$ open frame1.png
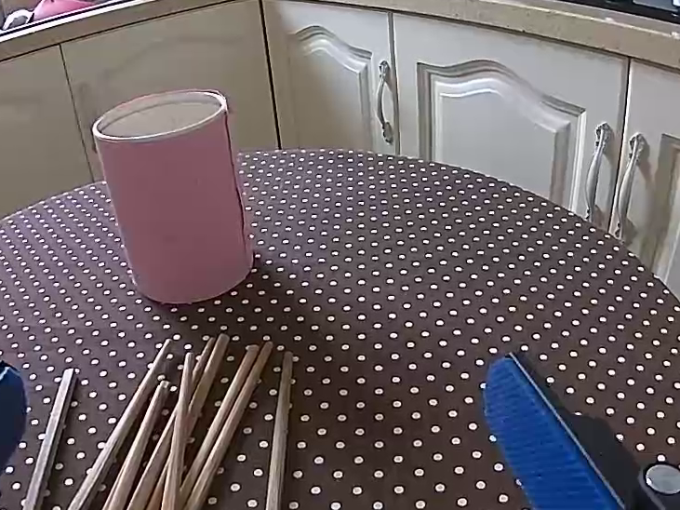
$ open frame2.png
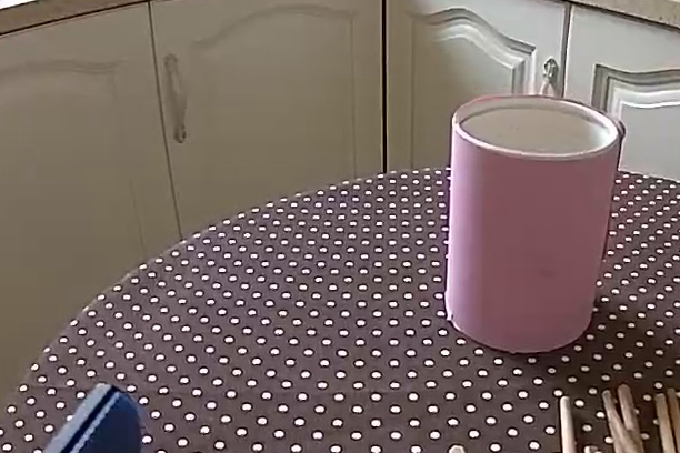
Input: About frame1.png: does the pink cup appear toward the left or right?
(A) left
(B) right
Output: A
